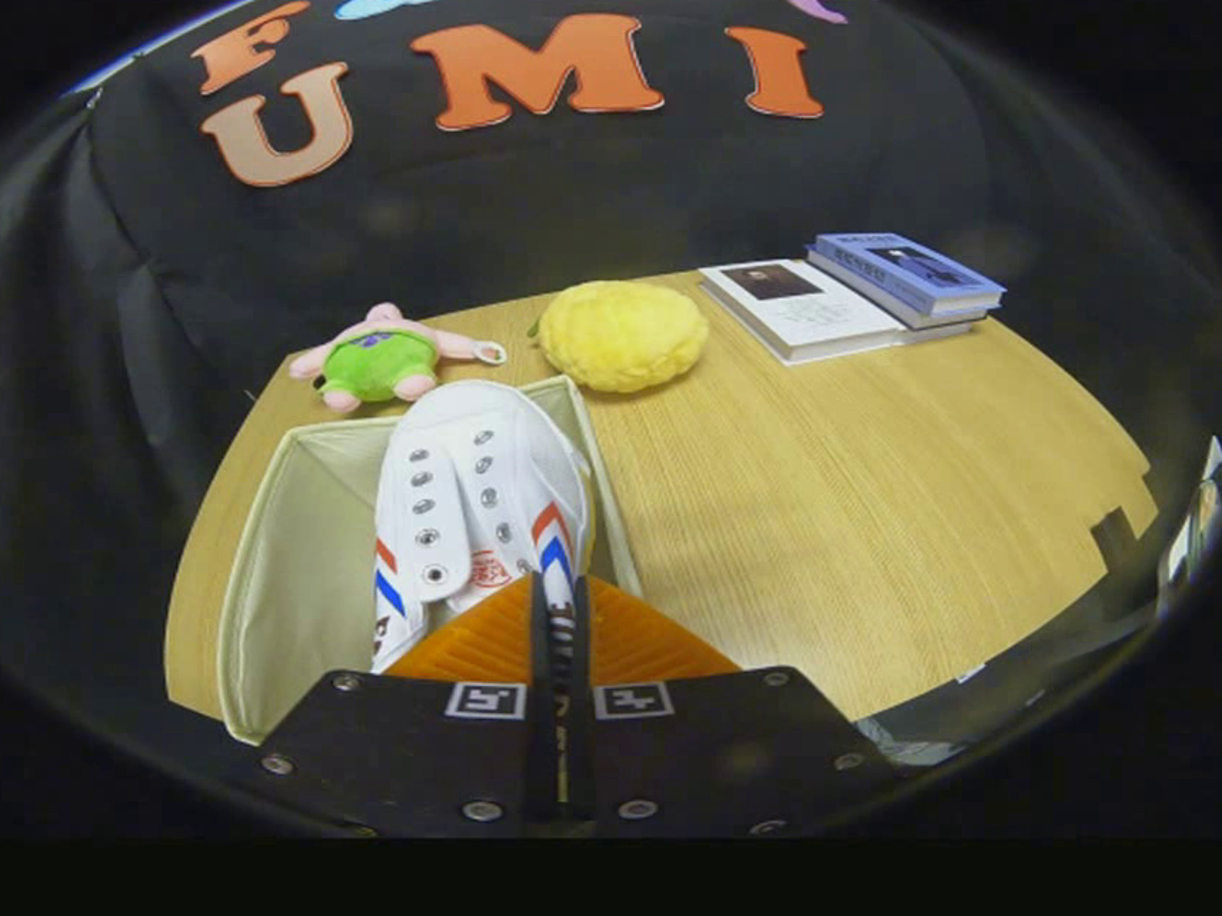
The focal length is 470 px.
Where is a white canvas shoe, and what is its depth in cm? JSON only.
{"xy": [483, 510], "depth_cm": 15.4}
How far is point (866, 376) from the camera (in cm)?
41.8
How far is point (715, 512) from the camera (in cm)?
33.5
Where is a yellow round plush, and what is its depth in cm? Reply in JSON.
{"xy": [623, 332], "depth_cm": 40.4}
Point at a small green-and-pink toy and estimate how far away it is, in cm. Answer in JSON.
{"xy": [375, 363], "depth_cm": 46.2}
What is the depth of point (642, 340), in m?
0.40
